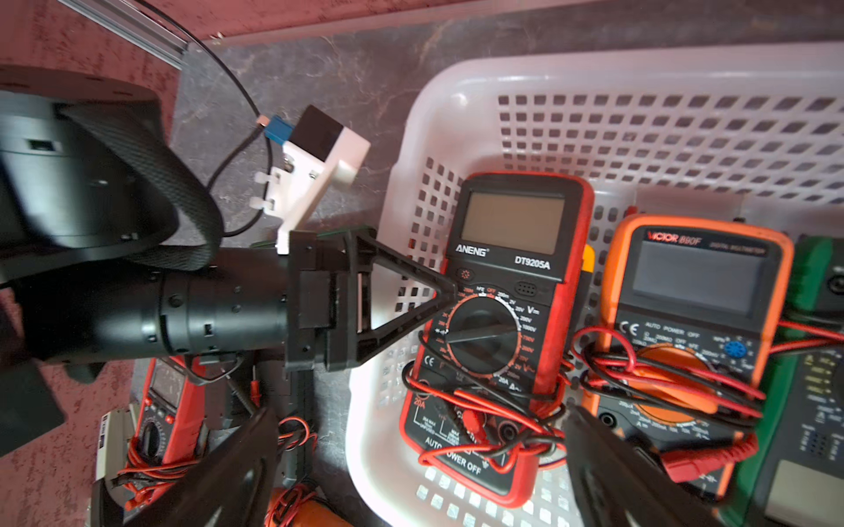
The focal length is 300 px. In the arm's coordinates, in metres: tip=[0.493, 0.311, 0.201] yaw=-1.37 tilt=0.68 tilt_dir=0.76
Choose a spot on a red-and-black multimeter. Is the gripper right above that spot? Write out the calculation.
Red-and-black multimeter: at (517, 240)
Where the gripper would land: (480, 362)
Offset right in the picture ≈ 0.023 m
Offset up in the picture ≈ 0.071 m
Picture right, in the arm's axes = (cos(yaw), sin(yaw)) = (cos(-1.37), sin(-1.37)) = (0.199, -0.980)
Picture up, in the arm's axes = (-sin(yaw), cos(yaw)) = (0.980, 0.199)
Move = offset right · picture right + offset up · picture up = 0.023 · (0.199, -0.980) + 0.071 · (0.980, 0.199) = (0.074, -0.008) m
New position = tip + move = (0.493, 0.311) + (0.074, -0.008) = (0.567, 0.303) m
Distance to move = √(0.074² + (-0.008)²) = 0.074 m
Lined up (within 0.02 m)? 0.074 ≥ 0.02, so no
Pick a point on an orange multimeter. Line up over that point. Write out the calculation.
Orange multimeter: at (696, 277)
Where the gripper would land: (480, 362)
Offset right in the picture ≈ 0.118 m
Offset up in the picture ≈ 0.049 m
Picture right, in the arm's axes = (cos(yaw), sin(yaw)) = (cos(-1.37), sin(-1.37)) = (0.199, -0.980)
Picture up, in the arm's axes = (-sin(yaw), cos(yaw)) = (0.980, 0.199)
Move = offset right · picture right + offset up · picture up = 0.118 · (0.199, -0.980) + 0.049 · (0.980, 0.199) = (0.072, -0.106) m
New position = tip + move = (0.493, 0.311) + (0.072, -0.106) = (0.565, 0.205) m
Distance to move = √(0.072² + (-0.106)²) = 0.128 m
Lined up before the move (within 0.02 m)? 0.128 ≥ 0.02, so no
